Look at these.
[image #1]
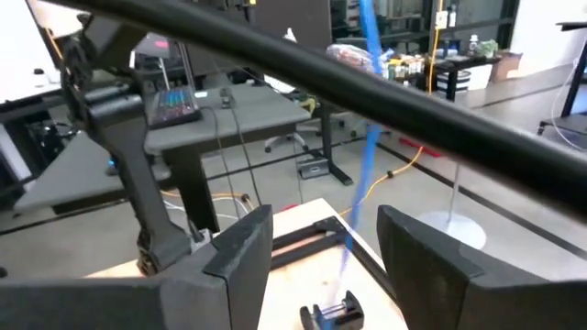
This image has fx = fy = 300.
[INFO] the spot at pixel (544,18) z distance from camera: 4.0m
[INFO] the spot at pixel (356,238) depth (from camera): 0.7m
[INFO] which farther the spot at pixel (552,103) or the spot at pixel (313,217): the spot at pixel (552,103)
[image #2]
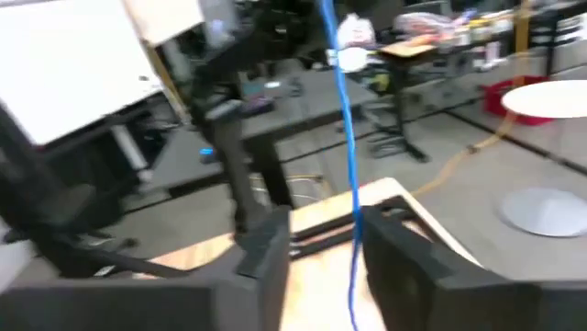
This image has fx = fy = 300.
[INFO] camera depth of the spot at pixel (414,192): 2.0m
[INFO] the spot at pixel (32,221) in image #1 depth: 2.3m
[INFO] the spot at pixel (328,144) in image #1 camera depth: 2.6m
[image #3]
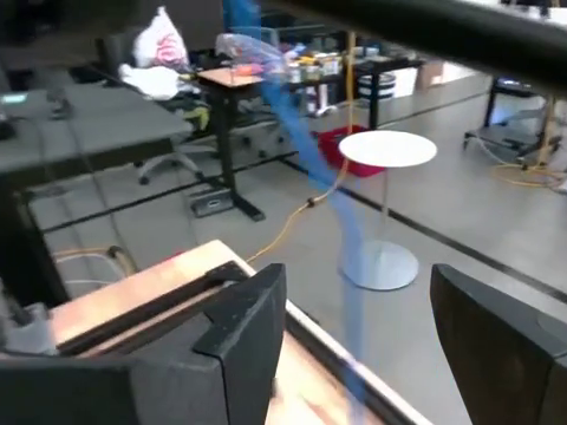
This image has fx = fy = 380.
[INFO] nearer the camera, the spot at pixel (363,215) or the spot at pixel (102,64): the spot at pixel (102,64)
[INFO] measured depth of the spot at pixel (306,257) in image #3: 2.0m
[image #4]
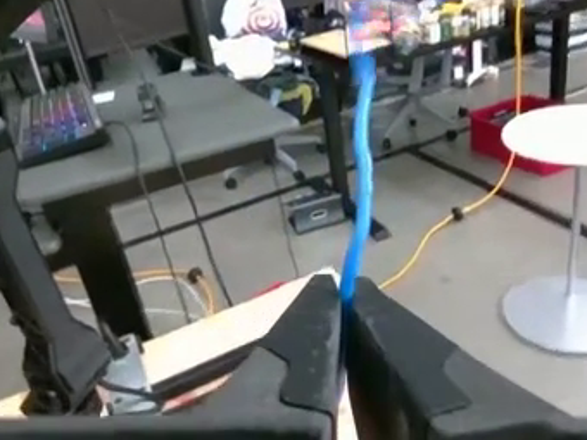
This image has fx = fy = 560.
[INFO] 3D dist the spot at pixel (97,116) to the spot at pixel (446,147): 2.4m
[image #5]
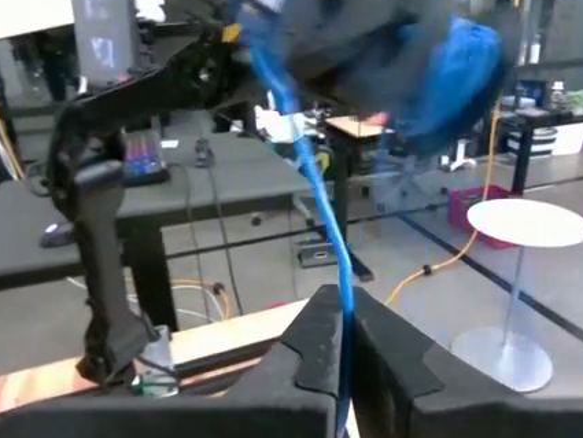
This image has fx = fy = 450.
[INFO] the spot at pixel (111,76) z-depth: 1.1m
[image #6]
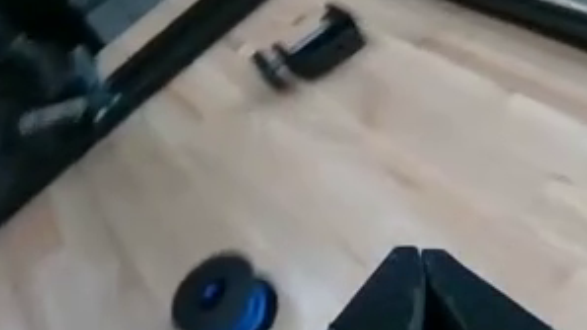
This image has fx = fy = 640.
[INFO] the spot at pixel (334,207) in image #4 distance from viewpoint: 2.6m
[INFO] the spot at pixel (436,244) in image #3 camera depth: 2.0m
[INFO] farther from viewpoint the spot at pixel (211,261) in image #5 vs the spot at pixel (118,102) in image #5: the spot at pixel (211,261) in image #5
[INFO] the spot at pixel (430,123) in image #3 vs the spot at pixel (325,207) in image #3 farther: the spot at pixel (430,123) in image #3
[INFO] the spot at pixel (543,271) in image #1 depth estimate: 1.5m
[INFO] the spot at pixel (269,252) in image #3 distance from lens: 2.1m
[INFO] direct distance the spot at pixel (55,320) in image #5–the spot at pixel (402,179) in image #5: 2.6m
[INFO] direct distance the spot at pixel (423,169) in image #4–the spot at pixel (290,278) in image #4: 1.1m
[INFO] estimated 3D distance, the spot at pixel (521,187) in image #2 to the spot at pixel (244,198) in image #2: 1.9m
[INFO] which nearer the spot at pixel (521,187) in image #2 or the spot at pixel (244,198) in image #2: the spot at pixel (244,198) in image #2
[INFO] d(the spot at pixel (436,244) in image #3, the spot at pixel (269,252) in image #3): 0.9m
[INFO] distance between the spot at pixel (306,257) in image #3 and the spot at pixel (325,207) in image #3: 0.5m
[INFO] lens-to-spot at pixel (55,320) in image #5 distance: 2.2m
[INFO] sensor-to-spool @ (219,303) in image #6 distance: 0.4m
